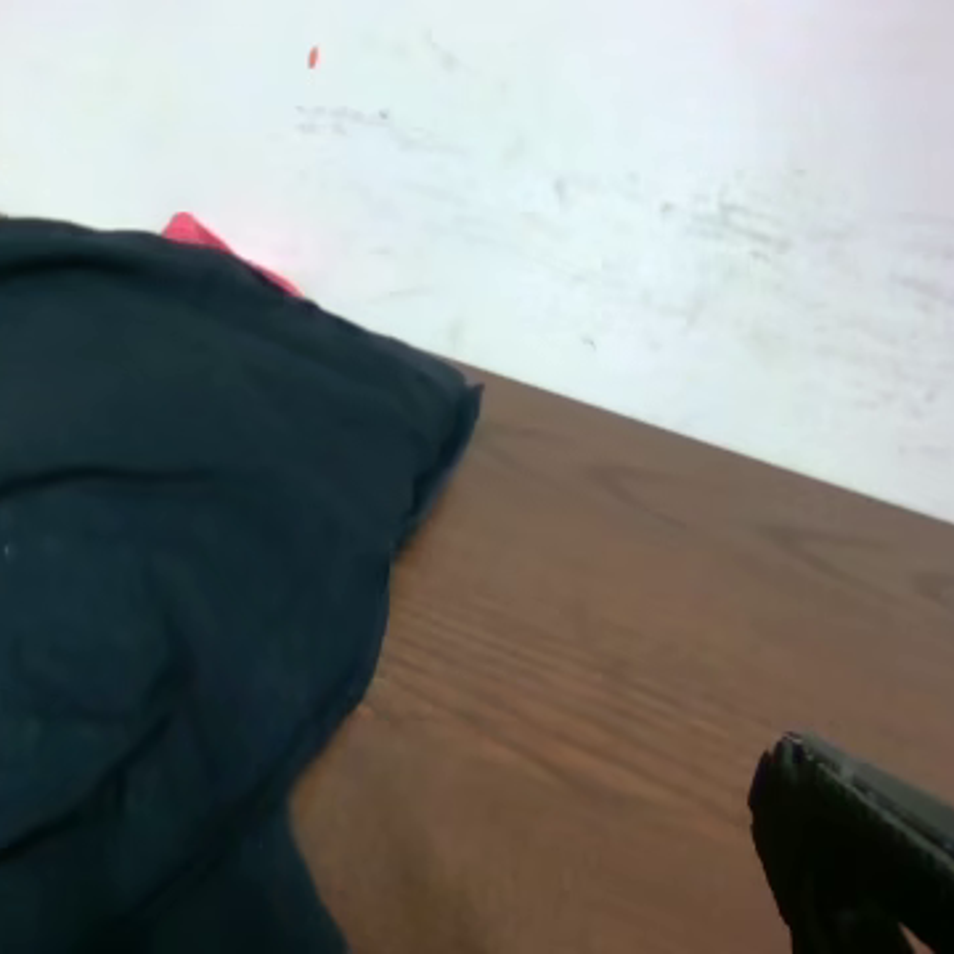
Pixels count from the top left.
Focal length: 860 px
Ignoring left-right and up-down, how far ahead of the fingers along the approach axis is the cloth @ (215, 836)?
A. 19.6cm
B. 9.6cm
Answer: B
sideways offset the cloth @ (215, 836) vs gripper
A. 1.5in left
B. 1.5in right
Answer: A
